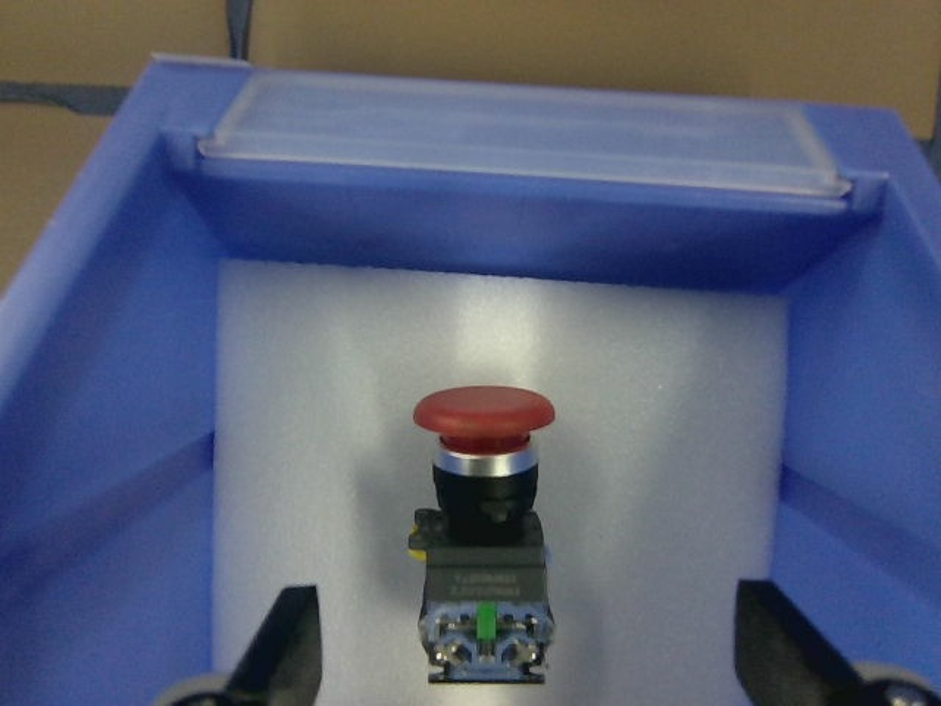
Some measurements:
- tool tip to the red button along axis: 2.9 centimetres
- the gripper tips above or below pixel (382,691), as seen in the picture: above
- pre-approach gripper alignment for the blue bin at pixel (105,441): left 9.2 centimetres, then up 3.9 centimetres
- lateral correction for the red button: left 0.9 centimetres
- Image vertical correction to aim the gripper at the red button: up
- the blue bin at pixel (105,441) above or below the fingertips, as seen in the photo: above
